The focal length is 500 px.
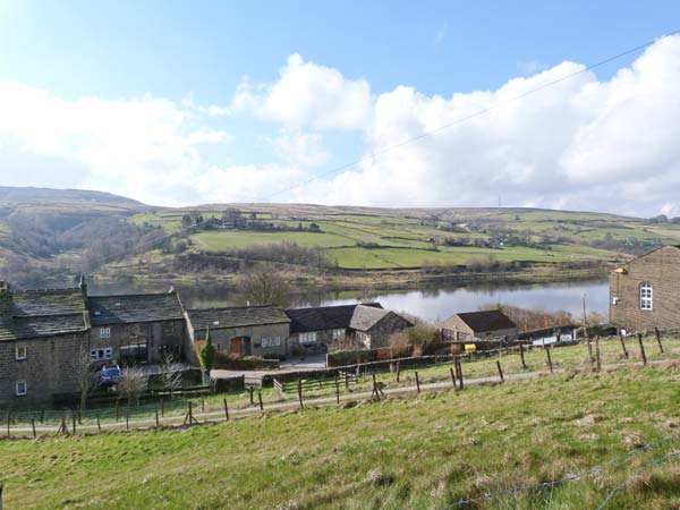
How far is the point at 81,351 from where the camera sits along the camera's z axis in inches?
1205

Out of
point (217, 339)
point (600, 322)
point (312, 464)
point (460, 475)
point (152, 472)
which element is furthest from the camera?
point (600, 322)

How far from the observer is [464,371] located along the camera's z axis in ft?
80.9

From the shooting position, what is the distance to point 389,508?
258 inches

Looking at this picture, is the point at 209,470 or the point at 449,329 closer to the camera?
the point at 209,470

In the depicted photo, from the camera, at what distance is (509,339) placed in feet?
136

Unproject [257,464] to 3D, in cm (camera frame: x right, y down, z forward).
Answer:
(-184, 469, 1111)

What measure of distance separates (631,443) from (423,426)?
5.73 meters

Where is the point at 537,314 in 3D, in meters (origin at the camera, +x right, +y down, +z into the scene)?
(21.85, 6.57, 54.75)

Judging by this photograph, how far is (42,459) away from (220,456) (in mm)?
7301

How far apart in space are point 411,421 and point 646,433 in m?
6.59

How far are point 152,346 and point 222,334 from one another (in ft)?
19.1

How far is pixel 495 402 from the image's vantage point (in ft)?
47.2

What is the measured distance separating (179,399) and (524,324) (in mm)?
38319

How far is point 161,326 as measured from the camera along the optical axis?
129ft

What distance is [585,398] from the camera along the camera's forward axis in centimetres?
1271

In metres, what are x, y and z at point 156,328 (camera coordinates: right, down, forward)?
(-14.46, 5.78, 39.16)

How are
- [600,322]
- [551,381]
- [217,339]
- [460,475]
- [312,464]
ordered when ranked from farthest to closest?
[600,322] > [217,339] > [551,381] > [312,464] > [460,475]

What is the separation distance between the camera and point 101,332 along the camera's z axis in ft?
120

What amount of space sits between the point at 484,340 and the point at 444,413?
86.5 ft

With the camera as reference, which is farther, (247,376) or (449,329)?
(449,329)

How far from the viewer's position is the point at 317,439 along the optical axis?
44.9 feet

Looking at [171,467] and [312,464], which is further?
[171,467]
